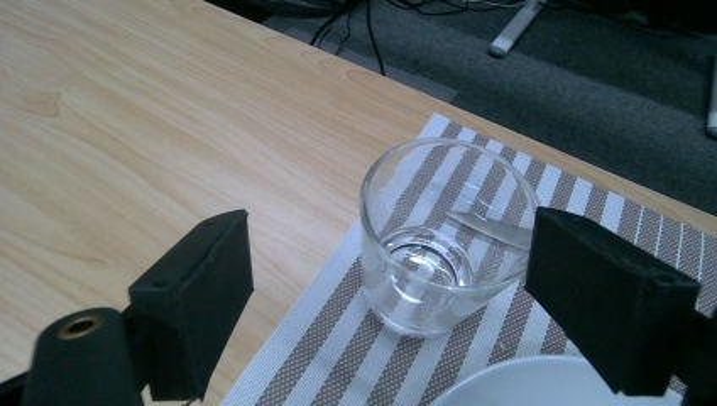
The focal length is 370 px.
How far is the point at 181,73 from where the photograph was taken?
0.312m

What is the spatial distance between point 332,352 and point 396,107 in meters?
0.195

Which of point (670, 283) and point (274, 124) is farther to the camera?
point (274, 124)

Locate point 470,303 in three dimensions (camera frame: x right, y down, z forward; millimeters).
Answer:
(47, 42, 151)

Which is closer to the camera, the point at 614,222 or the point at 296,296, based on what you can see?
the point at 296,296

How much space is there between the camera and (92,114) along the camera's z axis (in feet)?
0.927

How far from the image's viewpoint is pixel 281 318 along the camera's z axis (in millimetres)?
204

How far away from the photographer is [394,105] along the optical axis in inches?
11.92

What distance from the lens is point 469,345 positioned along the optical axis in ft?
0.654

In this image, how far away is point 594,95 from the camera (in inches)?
52.95

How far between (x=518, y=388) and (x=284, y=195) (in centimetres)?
17.4

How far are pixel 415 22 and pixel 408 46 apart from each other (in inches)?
6.91

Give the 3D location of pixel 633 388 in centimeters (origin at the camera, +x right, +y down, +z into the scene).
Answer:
(5.0, 3.4, 6.6)

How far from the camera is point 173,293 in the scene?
0.200 feet

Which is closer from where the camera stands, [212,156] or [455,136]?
[212,156]

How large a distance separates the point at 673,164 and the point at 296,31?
1422mm

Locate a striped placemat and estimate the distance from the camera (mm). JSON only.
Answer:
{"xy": [313, 356], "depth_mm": 194}

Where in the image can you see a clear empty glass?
(440, 242)

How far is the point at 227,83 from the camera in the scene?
0.308m
